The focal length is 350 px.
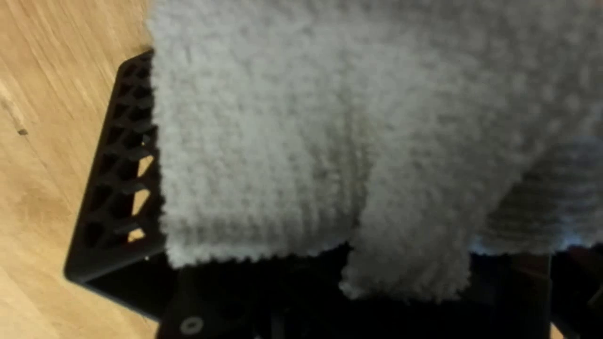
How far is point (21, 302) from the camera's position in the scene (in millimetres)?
302

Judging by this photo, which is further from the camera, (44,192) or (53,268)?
(53,268)

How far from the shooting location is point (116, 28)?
0.687ft

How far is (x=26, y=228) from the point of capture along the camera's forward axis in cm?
26.8

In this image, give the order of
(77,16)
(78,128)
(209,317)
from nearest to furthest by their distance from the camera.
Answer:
(209,317), (77,16), (78,128)

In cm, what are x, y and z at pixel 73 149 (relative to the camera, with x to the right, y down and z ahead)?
(-16.1, -1.5, 24.2)

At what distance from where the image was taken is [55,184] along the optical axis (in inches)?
9.96

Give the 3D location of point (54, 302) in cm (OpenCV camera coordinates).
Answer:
(-22.0, 11.7, 30.6)

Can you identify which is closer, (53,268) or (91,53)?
(91,53)

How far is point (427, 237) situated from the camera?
7.5 centimetres

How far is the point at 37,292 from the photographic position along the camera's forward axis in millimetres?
299

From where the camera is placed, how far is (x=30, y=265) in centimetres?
28.4

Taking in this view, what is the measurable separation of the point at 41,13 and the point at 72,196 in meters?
0.126

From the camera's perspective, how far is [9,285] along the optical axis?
29.1 centimetres

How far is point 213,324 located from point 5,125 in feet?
0.775

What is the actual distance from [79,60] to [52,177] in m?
0.092

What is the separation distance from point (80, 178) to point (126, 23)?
119 millimetres

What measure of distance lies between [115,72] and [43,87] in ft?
0.152

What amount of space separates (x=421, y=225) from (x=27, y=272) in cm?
33.9

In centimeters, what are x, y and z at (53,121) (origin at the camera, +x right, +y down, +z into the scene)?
(-16.7, -3.3, 23.1)

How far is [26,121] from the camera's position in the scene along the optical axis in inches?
9.03

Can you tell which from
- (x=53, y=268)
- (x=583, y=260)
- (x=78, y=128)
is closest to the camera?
(x=583, y=260)

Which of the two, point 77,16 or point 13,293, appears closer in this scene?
point 77,16
